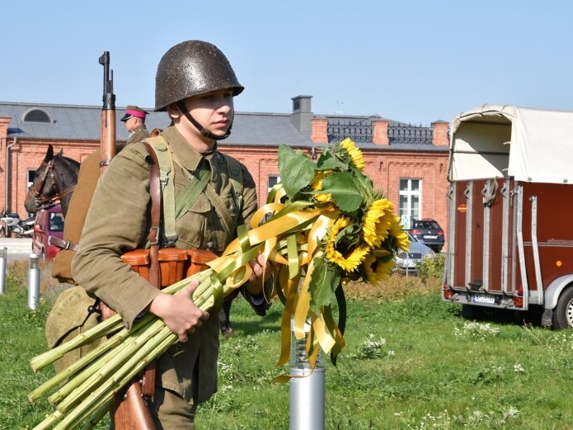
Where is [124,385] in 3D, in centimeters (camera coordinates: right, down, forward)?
(-62, 65, 358)

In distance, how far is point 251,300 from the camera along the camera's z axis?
406 cm

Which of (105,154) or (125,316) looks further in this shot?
(105,154)

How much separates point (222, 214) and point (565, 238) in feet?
37.6

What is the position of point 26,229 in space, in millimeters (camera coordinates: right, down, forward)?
(-9859, 532, 35670)

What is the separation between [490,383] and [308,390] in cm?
511

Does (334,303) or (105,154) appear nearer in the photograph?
(334,303)

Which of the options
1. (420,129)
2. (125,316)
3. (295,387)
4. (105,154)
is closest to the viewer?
(125,316)

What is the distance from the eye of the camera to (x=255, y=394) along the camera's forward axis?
26.6 ft

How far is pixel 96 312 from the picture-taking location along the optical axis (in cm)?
408

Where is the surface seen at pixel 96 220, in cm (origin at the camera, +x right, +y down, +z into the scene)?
(-74, 2, 365)

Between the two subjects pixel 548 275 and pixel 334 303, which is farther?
pixel 548 275

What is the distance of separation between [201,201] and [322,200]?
0.49 m

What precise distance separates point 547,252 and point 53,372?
27.0ft

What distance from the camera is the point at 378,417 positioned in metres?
7.25

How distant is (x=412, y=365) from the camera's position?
33.0 feet

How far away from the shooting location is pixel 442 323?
14905 mm

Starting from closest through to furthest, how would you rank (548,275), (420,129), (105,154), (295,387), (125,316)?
(125,316)
(295,387)
(105,154)
(548,275)
(420,129)

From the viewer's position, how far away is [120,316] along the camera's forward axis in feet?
11.8

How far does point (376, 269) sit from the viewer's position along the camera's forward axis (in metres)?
3.75

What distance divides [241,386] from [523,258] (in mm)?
6723

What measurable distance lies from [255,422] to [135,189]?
3.67 meters

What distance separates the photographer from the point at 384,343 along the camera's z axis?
11.5 metres
